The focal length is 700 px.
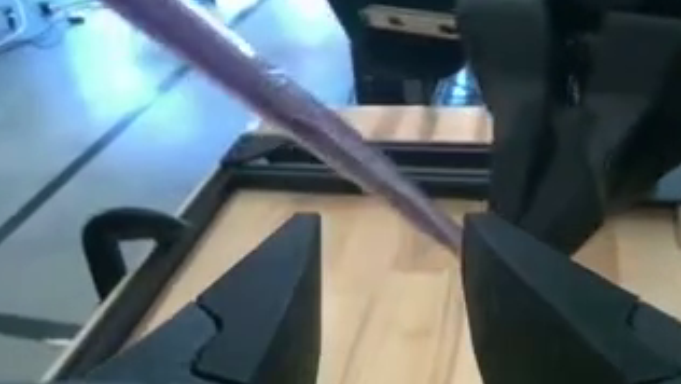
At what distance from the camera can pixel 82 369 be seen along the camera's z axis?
1.718 feet

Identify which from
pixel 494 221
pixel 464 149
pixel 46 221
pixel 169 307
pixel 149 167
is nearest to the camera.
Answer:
pixel 494 221

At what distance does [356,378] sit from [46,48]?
4.23 meters

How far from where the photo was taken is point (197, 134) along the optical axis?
9.525 ft

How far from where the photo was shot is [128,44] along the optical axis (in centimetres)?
406.4

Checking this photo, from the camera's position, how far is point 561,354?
7.4 centimetres

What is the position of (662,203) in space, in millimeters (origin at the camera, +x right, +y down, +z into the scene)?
(277, 9, 605)

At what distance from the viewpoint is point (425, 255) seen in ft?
1.97

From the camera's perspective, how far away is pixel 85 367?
20.67 inches

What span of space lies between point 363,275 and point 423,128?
24.1 centimetres

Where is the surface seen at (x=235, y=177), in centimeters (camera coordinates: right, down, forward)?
(-11.0, -1.6, 73.4)

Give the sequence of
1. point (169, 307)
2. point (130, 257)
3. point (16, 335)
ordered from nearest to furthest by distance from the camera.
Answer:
point (169, 307) < point (130, 257) < point (16, 335)

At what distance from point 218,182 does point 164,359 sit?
2.202ft

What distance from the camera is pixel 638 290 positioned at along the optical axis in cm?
53.2

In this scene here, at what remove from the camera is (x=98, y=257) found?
2.121ft

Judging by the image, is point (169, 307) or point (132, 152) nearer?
point (169, 307)

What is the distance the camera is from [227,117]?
299.0cm

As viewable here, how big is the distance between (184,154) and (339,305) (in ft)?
7.53

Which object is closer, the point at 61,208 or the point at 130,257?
the point at 130,257

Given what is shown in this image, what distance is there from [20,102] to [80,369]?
3.35 metres

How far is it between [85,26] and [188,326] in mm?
4847

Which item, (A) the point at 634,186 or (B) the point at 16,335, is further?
(B) the point at 16,335

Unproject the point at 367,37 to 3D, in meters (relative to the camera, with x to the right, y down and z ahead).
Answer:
(0.010, -0.057, 0.252)
